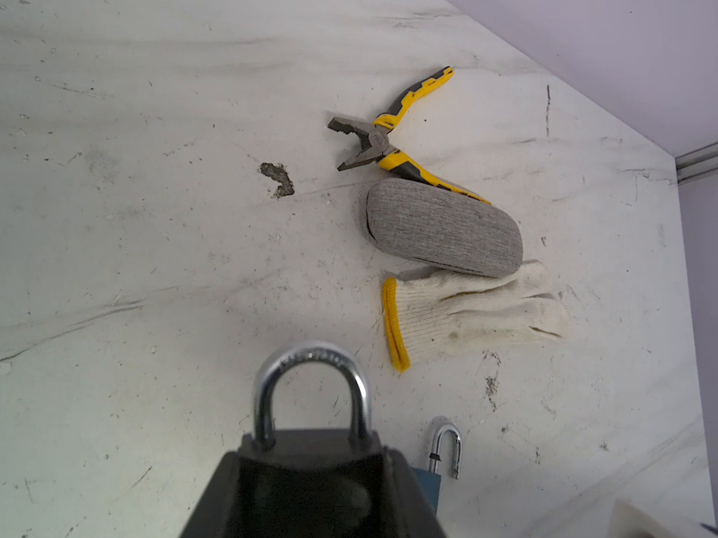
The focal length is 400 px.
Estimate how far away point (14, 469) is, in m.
0.21
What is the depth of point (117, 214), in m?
0.26
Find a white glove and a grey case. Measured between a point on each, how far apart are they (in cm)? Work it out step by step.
White glove: pixel (448, 314), depth ≈ 32.9 cm
Grey case: pixel (428, 224), depth ≈ 31.5 cm
Difference across the image ≈ 7.2 cm
Depth difference = 32.9 - 31.5 = 1.4 cm
Total distance = √(difference across the image² + depth difference²) = √(7.2² + 1.4²) = 7.3 cm
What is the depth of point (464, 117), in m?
0.42
